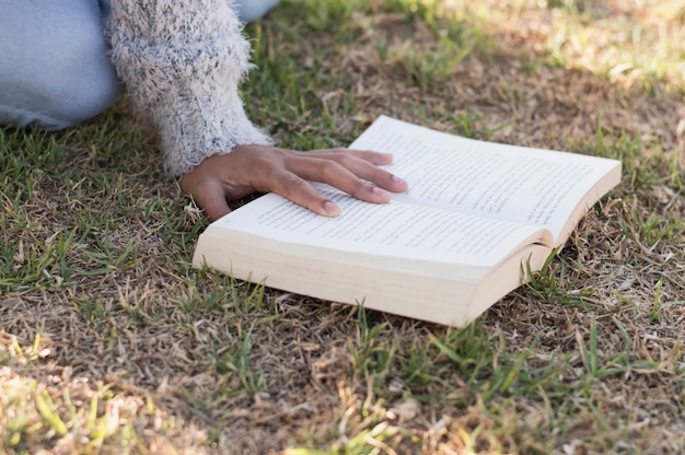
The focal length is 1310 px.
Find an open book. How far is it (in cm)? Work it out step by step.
Location: (417, 229)
Endpoints: (197, 265), (617, 183)
Size in the image = sqrt((617 - 197)^2 + (265 - 183)^2) = 428 px
Real size ≈ 30.0 cm
Distance from the camera = focal length * real size / size in the image = 1310 * 30.0 / 428 = 91.8 cm
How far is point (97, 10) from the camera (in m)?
1.054
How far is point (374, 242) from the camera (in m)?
0.898
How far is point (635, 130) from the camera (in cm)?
119.5
